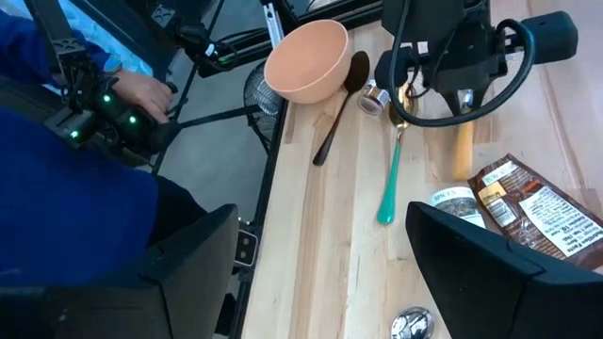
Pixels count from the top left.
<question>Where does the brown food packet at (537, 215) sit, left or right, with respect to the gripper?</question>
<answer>Confirmed: right.</answer>
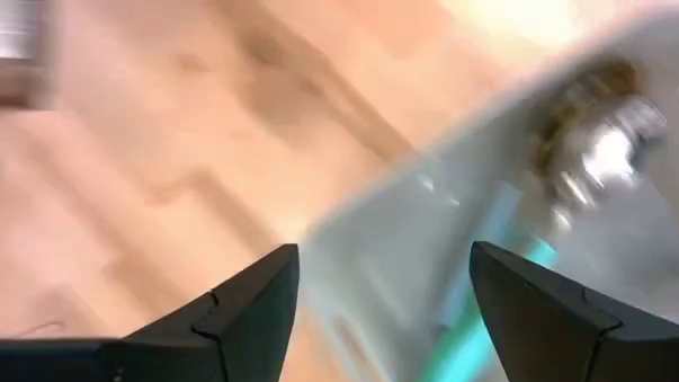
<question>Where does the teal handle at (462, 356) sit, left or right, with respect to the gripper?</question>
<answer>Confirmed: right.</answer>
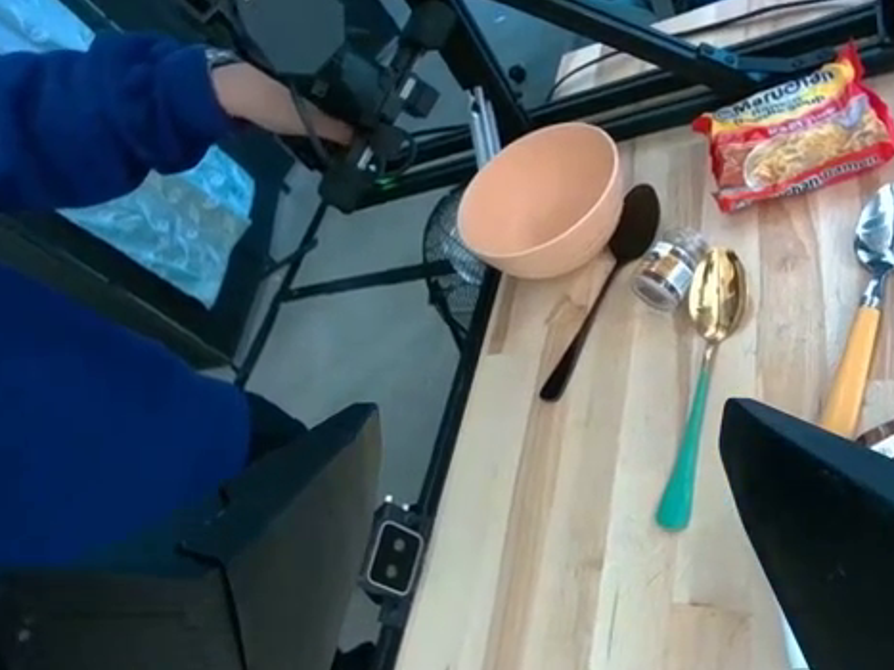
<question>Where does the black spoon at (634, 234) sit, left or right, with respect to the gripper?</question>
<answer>Confirmed: right.</answer>
